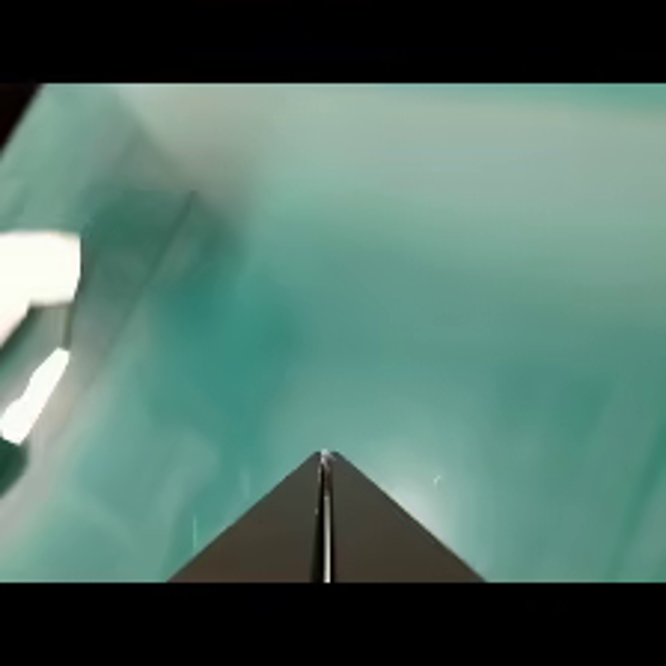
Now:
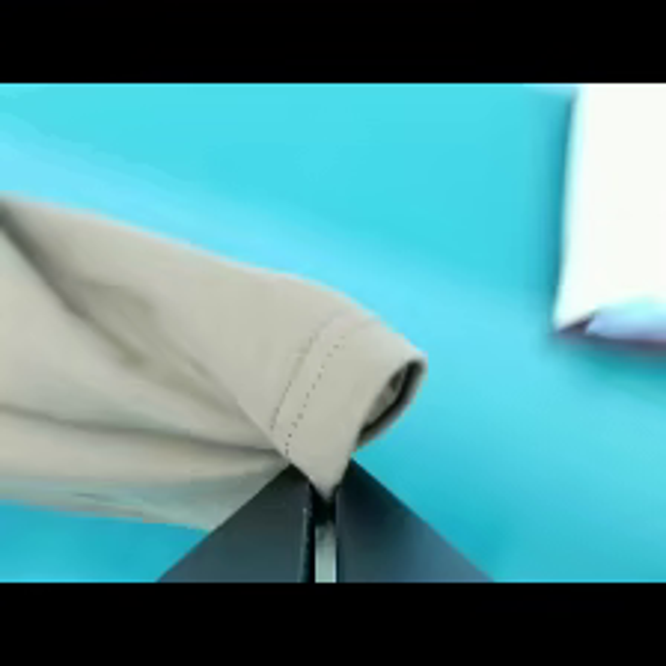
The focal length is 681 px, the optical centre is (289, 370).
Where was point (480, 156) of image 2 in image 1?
out of view
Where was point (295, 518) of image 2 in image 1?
on the gripper
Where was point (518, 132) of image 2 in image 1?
out of view
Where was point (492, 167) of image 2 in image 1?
out of view
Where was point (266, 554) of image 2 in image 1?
on the gripper
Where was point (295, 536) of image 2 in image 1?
on the gripper
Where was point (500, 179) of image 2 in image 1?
out of view
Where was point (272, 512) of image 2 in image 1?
on the gripper
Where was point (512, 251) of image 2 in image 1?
out of view
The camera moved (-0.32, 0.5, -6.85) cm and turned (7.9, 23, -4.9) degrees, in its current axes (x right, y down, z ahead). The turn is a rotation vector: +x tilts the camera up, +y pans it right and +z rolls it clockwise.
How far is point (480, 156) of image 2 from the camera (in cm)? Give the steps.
In image 1: out of view, so can't triangulate
Depth by eye ~ 60.2 cm
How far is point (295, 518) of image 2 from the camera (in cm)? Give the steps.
In image 1: it moves with the camera, so can't triangulate
Depth by eye ~ 12.7 cm
